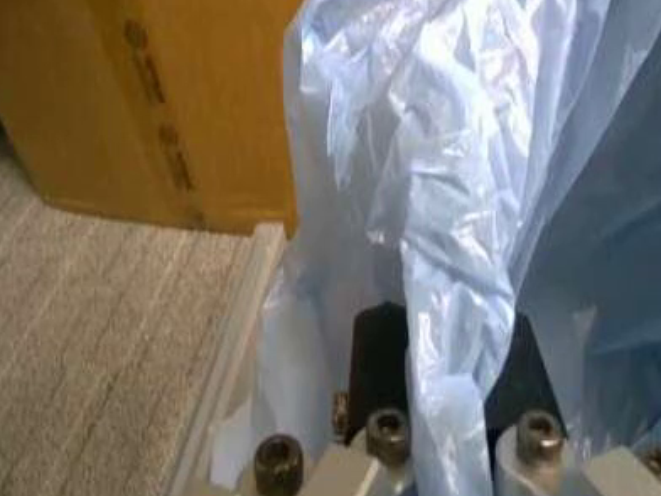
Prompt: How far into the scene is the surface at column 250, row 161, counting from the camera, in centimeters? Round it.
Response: 70 centimeters

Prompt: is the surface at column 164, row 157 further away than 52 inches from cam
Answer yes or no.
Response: no

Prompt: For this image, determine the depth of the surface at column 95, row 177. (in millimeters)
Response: 797 millimeters

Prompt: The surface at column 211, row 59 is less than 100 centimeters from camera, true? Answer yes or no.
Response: yes

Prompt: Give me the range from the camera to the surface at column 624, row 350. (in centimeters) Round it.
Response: 24 centimeters

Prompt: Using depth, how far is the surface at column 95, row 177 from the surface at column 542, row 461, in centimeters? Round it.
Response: 80 centimeters

